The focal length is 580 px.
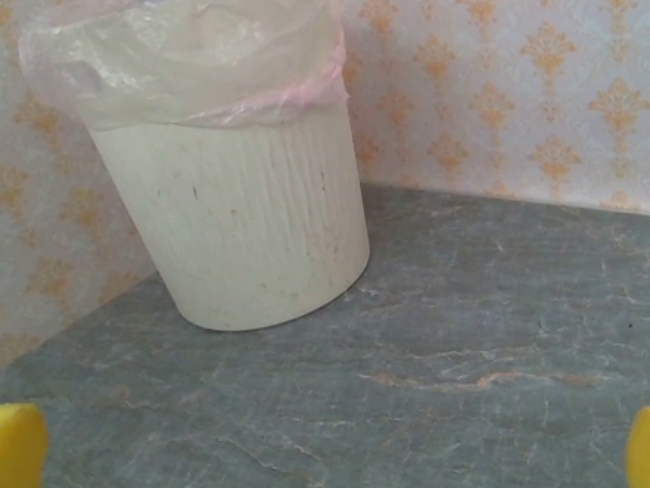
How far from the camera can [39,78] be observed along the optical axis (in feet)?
1.59

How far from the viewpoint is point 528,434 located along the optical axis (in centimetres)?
37.1

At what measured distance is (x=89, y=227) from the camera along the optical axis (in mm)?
728

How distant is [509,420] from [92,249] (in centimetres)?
55.6

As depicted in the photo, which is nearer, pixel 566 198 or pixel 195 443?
pixel 195 443

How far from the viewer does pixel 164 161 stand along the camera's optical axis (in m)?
0.47

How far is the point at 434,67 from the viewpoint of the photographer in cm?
69.6

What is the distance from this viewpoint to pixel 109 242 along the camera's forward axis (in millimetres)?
751

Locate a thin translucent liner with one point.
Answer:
[212, 33]

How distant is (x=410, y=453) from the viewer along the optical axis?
38.1cm

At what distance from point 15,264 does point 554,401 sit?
59.1cm

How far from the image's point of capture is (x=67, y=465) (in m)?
0.45

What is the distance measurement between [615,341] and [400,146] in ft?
1.42

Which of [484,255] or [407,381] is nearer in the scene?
[407,381]

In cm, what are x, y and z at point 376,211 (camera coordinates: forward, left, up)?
(71.8, -6.5, 4.1)

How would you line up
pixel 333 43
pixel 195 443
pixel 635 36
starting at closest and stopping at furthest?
1. pixel 195 443
2. pixel 333 43
3. pixel 635 36

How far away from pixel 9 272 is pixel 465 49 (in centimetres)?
58.5

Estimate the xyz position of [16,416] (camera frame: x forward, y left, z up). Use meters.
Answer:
(0.088, 0.046, -0.026)

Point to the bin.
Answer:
(235,208)
